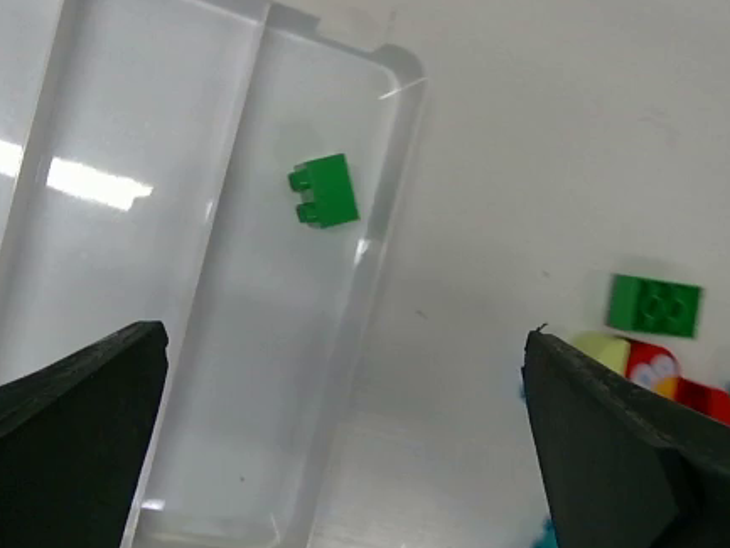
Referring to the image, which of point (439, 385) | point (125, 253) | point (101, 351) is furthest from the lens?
point (439, 385)

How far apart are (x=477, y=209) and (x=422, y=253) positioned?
0.130ft

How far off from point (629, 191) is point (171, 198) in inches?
10.11

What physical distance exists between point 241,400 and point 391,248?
0.109m

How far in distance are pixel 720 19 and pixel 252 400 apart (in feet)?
1.154

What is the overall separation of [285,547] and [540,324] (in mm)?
184

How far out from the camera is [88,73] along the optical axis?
11.79 inches

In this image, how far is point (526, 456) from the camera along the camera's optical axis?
15.02 inches

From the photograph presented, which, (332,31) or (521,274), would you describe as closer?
(332,31)

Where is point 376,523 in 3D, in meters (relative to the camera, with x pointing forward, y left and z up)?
(0.360, -0.006, -0.136)

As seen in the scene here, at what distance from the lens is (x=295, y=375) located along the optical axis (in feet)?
1.111

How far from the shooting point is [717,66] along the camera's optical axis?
394mm

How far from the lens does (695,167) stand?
1.298ft

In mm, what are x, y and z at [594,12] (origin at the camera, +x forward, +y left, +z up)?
(369, -129, 147)

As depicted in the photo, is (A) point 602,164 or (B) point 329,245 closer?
(B) point 329,245

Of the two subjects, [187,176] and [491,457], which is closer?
[187,176]

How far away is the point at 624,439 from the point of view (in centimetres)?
9.1

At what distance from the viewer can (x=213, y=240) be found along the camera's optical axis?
1.054 feet

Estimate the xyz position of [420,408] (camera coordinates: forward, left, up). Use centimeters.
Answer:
(36.1, -3.0, -7.3)

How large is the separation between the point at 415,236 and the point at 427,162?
0.130 feet

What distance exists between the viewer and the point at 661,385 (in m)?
0.365

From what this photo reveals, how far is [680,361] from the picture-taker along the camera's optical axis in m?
0.405

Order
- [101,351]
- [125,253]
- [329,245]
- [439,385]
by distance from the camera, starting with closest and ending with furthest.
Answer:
1. [101,351]
2. [125,253]
3. [329,245]
4. [439,385]
